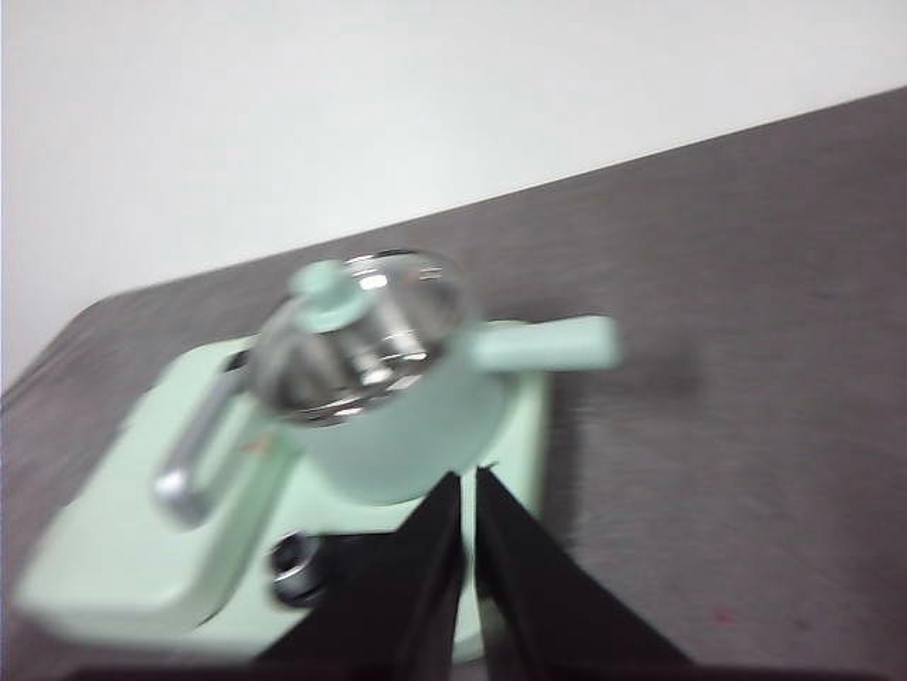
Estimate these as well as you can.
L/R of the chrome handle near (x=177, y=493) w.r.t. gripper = left
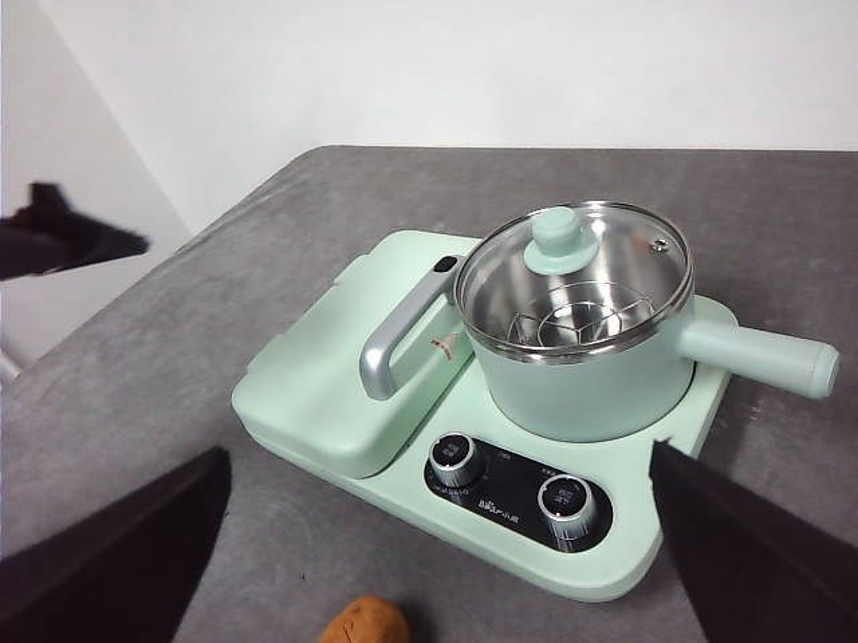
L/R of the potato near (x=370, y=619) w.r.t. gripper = left
